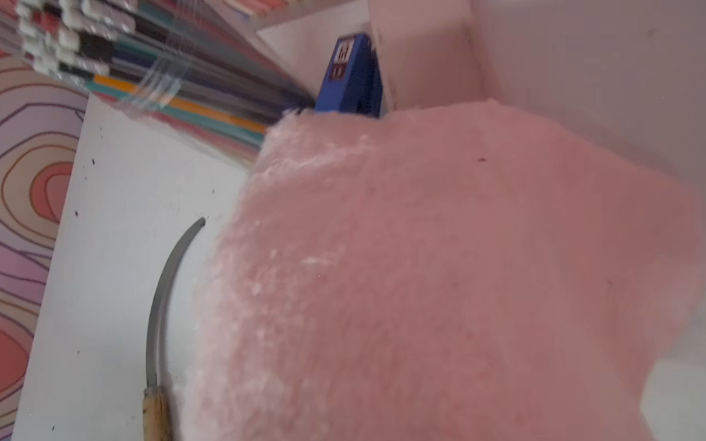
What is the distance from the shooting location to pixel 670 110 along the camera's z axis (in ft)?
0.675

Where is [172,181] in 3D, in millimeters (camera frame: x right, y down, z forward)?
(-207, -41, 430)

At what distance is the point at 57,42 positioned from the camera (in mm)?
172

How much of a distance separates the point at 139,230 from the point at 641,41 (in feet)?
1.600

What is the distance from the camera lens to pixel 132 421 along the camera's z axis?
0.378 metres

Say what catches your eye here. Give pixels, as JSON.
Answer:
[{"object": "rag", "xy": [444, 313]}]

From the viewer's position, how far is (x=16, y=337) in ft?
1.866

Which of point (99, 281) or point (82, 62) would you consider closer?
point (82, 62)

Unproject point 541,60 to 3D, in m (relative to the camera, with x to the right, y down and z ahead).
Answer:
(0.123, -0.096, 0.247)

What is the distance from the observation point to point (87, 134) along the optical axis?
56.9 cm

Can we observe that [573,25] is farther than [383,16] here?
No

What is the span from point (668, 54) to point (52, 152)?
770mm

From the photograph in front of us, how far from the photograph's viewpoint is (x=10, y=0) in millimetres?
507

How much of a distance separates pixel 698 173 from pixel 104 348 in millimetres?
553

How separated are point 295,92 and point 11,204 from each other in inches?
22.09

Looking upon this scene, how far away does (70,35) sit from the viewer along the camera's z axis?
16.8cm

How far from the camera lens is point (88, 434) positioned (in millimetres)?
412

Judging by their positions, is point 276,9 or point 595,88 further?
point 276,9
